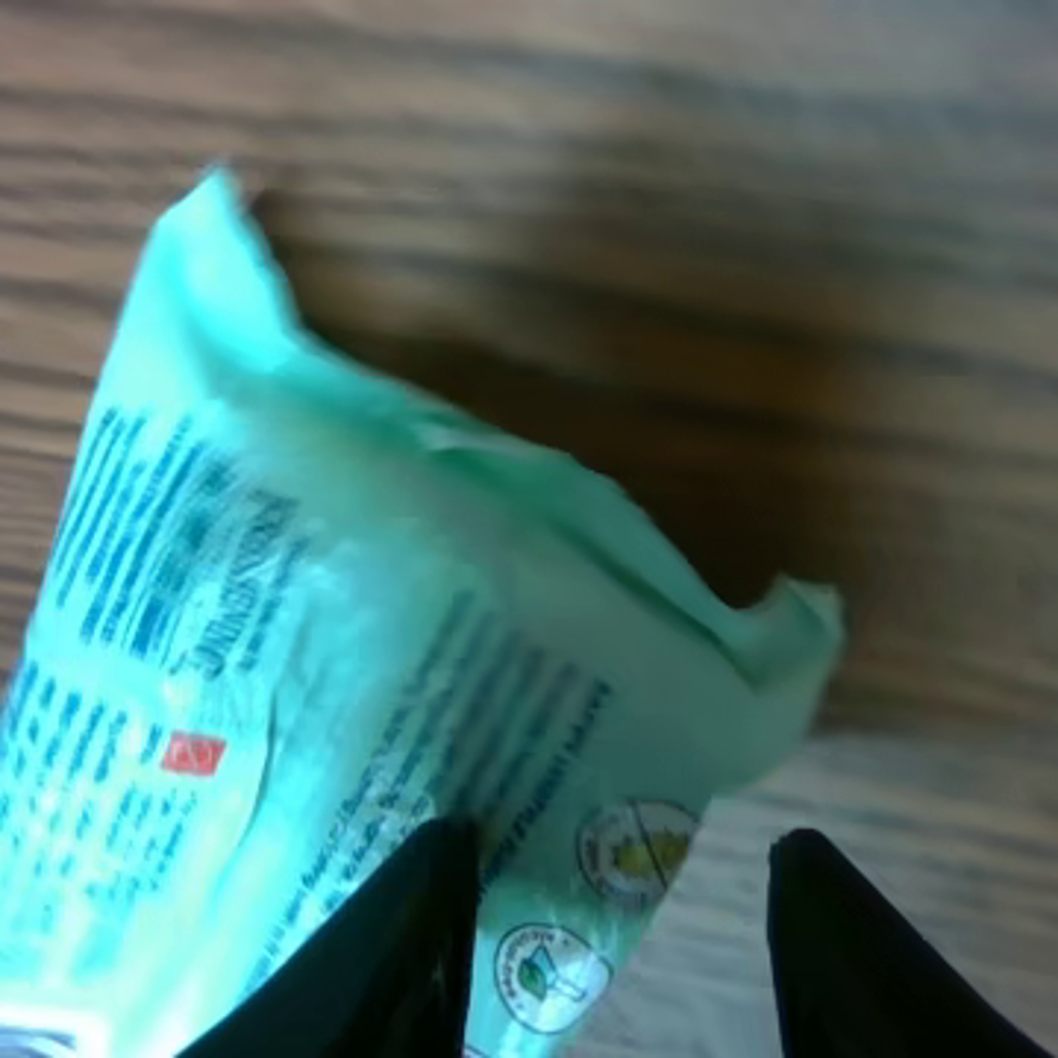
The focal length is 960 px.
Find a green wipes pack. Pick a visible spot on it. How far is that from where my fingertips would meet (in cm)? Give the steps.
Where the fingertips would meet: at (629, 875), depth: about 9.5 cm
Green wipes pack: at (377, 633), depth: about 8.6 cm
Ahead = object depth - fingertip depth = 8.6 - 9.5 = -0.9 cm
Right of the fingertips: about -2.3 cm
Down from the fingertips: about -2.5 cm
Straight-line distance = sqrt(ahead^2 + right^2 + down^2) = sqrt((-0.9)^2 + (-2.3)^2 + (-2.5)^2) = 3.5 cm
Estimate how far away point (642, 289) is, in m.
0.101
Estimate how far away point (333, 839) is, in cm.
9.1
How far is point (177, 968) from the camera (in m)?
0.098
